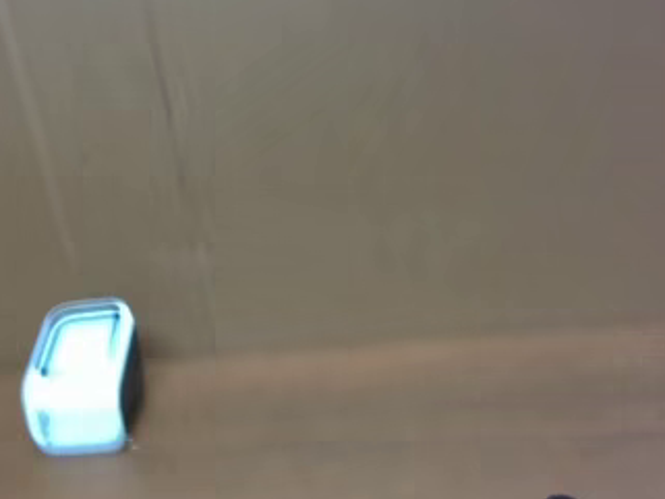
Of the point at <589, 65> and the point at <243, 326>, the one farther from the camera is the point at <243, 326>.
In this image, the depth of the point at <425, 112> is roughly 62 centimetres.
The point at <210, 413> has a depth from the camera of 61 centimetres.
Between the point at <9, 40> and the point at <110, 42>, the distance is 10 centimetres.
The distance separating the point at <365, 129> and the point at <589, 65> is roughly 18 centimetres.
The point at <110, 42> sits 60 centimetres from the camera.
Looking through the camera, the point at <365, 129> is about 62 centimetres away.
